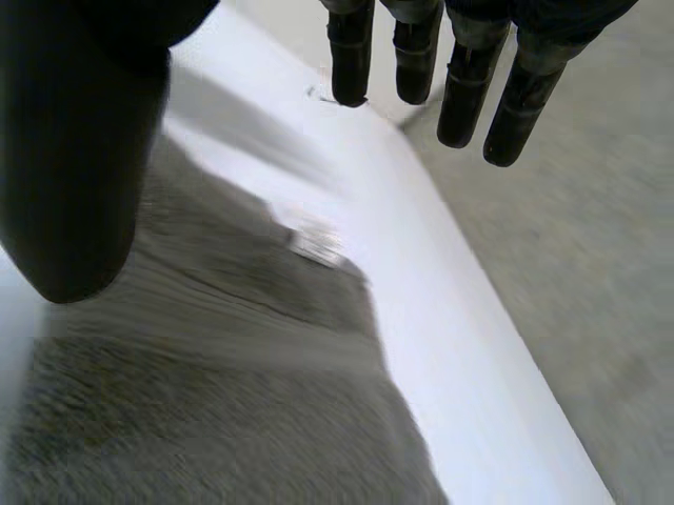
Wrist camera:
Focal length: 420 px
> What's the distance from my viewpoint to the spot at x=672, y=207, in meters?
0.541 meters
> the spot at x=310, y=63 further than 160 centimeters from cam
nope
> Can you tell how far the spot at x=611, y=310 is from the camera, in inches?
22.2 inches
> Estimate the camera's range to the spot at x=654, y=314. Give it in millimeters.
532 millimeters
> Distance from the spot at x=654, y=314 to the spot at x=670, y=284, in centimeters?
4.2 centimeters
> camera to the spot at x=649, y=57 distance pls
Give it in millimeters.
596 millimeters
